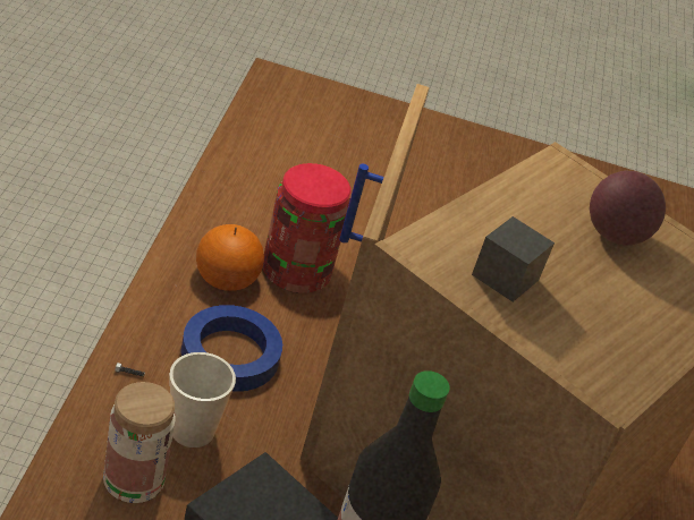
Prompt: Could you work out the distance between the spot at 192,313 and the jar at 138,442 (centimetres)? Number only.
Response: 30.4

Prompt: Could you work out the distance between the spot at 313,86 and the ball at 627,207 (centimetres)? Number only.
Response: 82.4

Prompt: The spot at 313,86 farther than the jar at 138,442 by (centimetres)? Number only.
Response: 70.1

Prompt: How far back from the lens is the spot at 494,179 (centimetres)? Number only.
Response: 117.8

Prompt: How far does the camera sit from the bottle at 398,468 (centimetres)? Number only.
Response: 100.9

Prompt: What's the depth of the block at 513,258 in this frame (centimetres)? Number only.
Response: 102.3

